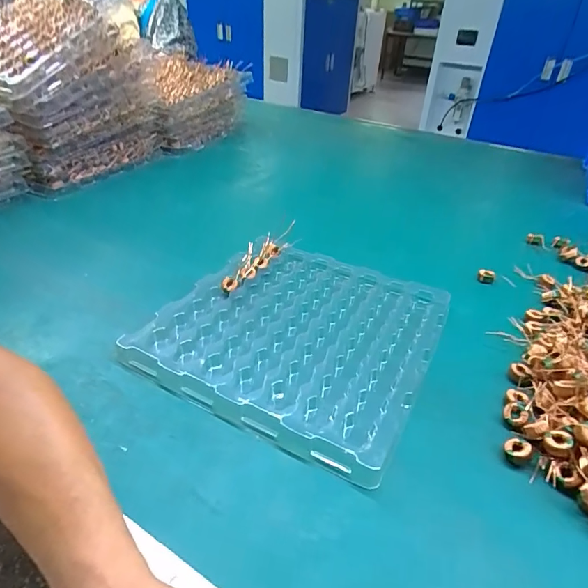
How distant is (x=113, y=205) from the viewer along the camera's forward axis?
2.498 ft

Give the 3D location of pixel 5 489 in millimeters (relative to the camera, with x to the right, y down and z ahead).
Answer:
(-181, 123, 259)

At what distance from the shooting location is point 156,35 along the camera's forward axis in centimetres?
146.6

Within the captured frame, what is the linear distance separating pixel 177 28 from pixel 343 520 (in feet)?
5.421

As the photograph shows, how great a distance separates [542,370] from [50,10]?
0.963 m

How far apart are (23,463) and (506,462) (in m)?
0.370

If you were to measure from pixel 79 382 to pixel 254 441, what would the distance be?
188 mm

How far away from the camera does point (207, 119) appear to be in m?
0.997

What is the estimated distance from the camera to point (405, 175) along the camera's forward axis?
3.884 feet

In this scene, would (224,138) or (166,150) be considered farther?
(224,138)

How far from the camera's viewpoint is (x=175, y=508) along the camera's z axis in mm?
309

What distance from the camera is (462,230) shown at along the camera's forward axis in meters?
1.246

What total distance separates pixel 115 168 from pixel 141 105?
153 mm

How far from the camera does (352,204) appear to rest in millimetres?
1362

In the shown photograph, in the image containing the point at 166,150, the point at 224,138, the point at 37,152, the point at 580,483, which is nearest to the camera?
the point at 580,483

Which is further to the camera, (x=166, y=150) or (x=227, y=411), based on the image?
(x=166, y=150)

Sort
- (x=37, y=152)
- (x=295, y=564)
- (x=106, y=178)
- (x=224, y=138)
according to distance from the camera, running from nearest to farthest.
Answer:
1. (x=295, y=564)
2. (x=37, y=152)
3. (x=106, y=178)
4. (x=224, y=138)

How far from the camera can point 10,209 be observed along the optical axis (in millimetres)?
696

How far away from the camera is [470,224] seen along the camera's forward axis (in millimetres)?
1229

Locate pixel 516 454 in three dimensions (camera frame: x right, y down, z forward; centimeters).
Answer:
(19.0, 13.7, 35.3)

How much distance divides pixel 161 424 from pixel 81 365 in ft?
0.391

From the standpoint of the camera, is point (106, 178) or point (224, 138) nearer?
point (106, 178)

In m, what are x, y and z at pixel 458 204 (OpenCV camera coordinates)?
(0.482, -0.262, 1.208)
